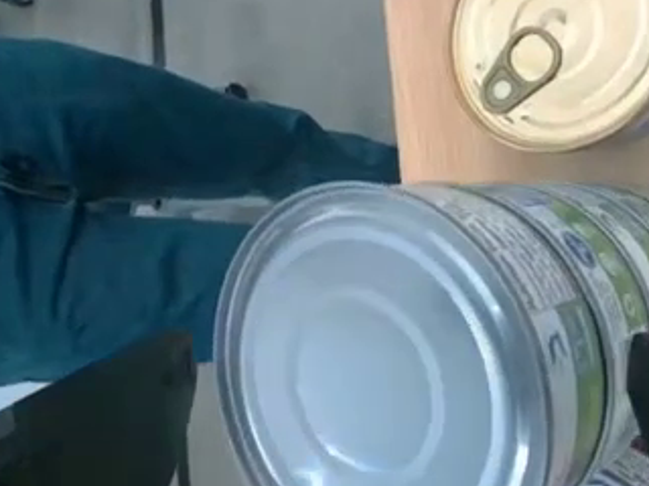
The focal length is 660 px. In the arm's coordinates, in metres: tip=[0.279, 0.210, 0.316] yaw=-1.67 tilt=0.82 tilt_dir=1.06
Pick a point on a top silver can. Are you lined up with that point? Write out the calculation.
Top silver can: at (386, 420)
Where the gripper would land, going straight down: (447, 345)
Gap right in the image ≈ -0.013 m
Gap up in the image ≈ -0.016 m
Image right, in the arm's axes = (cos(yaw), sin(yaw)) = (cos(-1.67), sin(-1.67)) = (-0.099, -0.995)
Image up, in the arm's axes = (-sin(yaw), cos(yaw)) = (0.995, -0.099)
Move = gap right × image right + gap up × image up = -0.013 × (-0.099, -0.995) + (-0.016) × (0.995, -0.099) = (-0.015, 0.015) m
Goal = tip + move = (0.279, 0.210) + (-0.015, 0.015) = (0.264, 0.225) m
Length of the move = √((-0.015)² + 0.015²) = 0.021 m
Lined up (within 0.02 m)? 0.021 ≥ 0.02, so no
